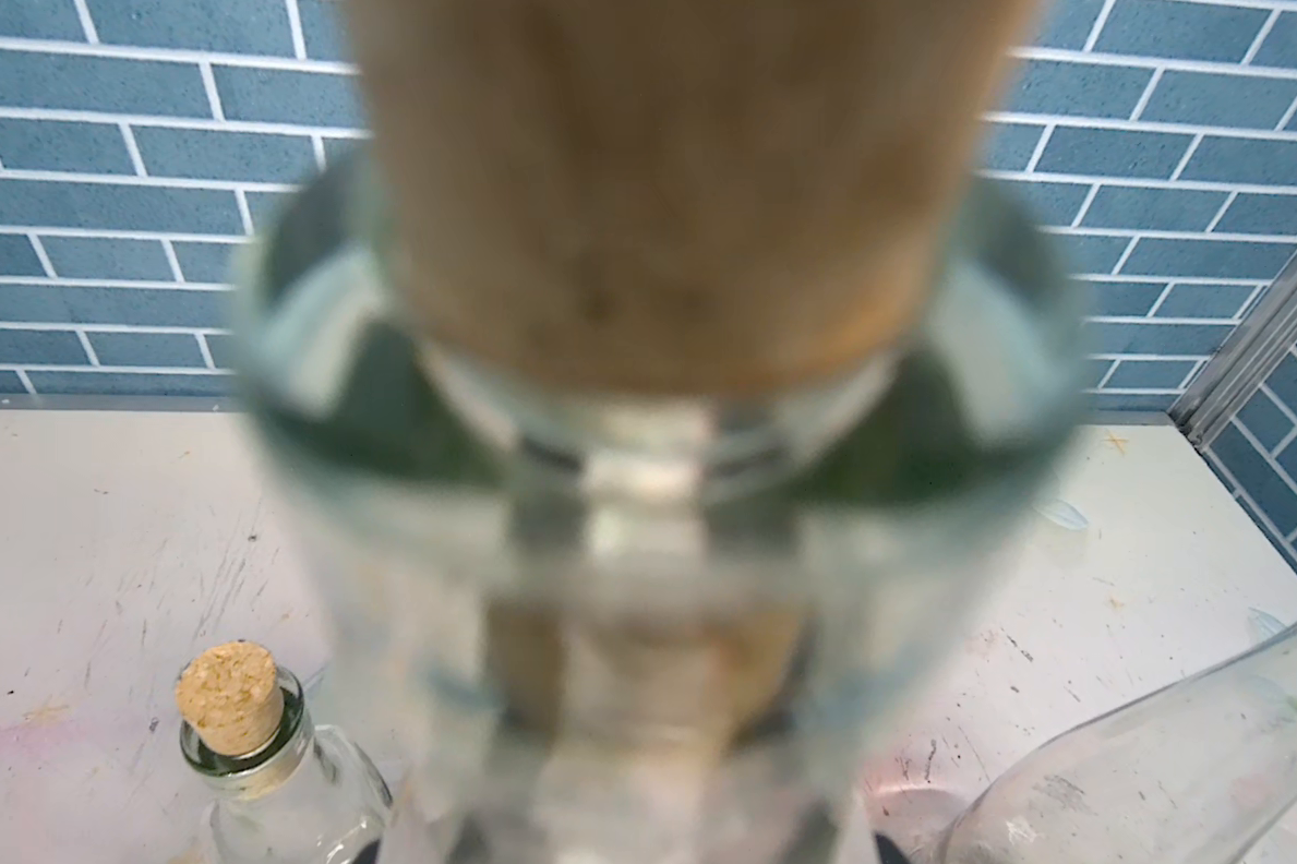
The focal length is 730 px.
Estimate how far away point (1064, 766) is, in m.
0.297
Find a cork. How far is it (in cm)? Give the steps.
Location: (231, 704)
Edges: (201, 653), (270, 739)
Apparent size = √((270 − 201)² + (739 − 653)²) = 110 px
Actual size ≈ 2.7 cm
Depth = focal length × actual size ÷ apparent size = 730 × 2.7 ÷ 110 = 17.9 cm
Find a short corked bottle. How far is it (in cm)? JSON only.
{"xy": [297, 813], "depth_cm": 21.1}
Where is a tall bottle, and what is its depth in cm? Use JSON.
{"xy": [1097, 840], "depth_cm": 28.1}
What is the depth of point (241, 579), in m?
0.504
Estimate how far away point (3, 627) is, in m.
0.467
